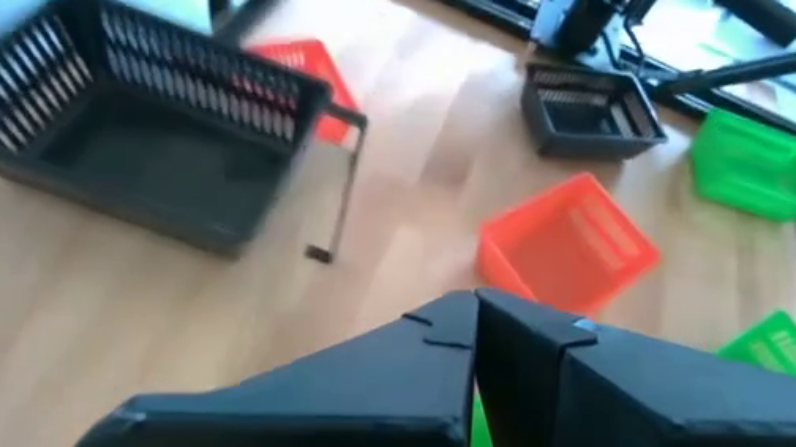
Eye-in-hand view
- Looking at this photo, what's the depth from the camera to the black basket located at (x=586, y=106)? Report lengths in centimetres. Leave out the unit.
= 68.9
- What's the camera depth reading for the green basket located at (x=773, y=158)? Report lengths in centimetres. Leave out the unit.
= 70.0
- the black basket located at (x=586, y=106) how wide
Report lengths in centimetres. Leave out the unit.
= 16.6
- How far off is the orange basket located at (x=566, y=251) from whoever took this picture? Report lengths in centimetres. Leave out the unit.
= 53.4
